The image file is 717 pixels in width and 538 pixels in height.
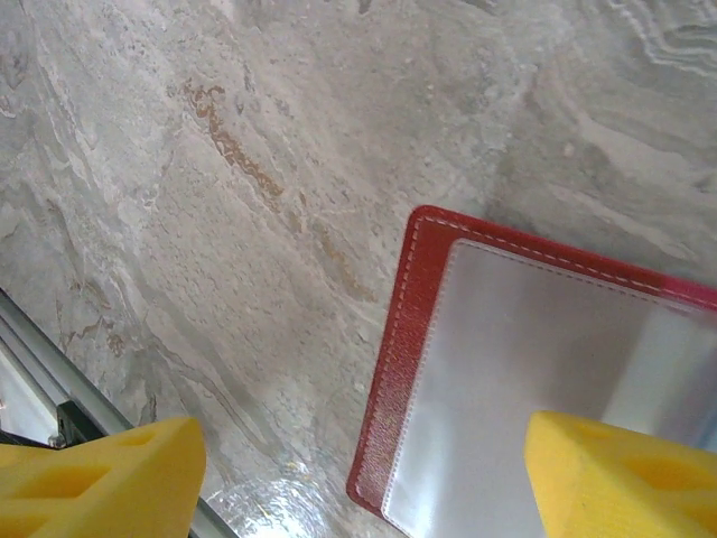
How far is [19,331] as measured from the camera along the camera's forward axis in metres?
0.40

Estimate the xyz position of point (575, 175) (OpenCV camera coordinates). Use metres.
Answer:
(0.051, -0.022, 0.104)

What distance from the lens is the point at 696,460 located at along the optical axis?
69mm

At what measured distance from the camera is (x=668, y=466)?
0.233ft

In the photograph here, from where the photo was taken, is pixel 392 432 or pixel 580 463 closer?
pixel 580 463

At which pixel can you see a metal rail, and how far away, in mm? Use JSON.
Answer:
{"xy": [45, 359], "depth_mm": 377}

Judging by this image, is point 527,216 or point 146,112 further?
point 146,112

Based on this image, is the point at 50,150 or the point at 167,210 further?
the point at 50,150

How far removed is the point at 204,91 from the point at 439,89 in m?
0.11

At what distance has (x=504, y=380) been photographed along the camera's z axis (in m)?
0.11

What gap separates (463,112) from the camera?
11.7 centimetres

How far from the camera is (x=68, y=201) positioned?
28.3 centimetres

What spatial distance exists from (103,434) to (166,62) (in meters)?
0.28

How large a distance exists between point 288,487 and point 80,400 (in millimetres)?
241

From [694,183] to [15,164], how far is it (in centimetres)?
41.4

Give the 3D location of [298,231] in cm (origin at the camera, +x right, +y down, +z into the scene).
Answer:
(-2.3, -1.4, 16.2)

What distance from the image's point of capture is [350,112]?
0.454 feet

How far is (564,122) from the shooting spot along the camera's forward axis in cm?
10.3
